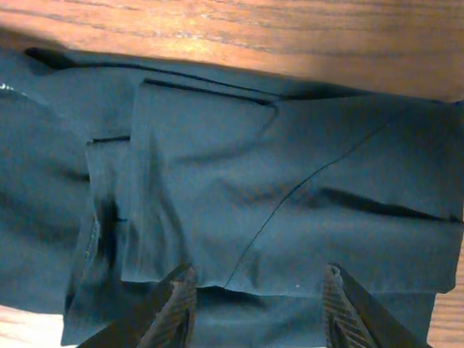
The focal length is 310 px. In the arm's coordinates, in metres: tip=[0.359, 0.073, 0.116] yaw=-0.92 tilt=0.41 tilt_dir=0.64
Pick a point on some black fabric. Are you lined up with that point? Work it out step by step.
Black fabric: pixel (143, 164)
Where the gripper would land: (259, 225)
Error right in the picture ≈ -0.072 m
Error up in the picture ≈ 0.037 m
Picture right, in the arm's axes = (cos(yaw), sin(yaw)) = (cos(-0.92), sin(-0.92)) = (0.606, -0.796)
Picture up, in the arm's axes = (-sin(yaw), cos(yaw)) = (0.796, 0.606)
Move = error right × picture right + error up × picture up = -0.072 × (0.606, -0.796) + 0.037 × (0.796, 0.606) = (-0.014, 0.080) m
Goal = tip + move = (0.359, 0.073) + (-0.014, 0.080) = (0.345, 0.153) m
Distance to move = √((-0.014)² + 0.080²) = 0.081 m
Lined up (within 0.02 m)? 0.081 ≥ 0.02, so no
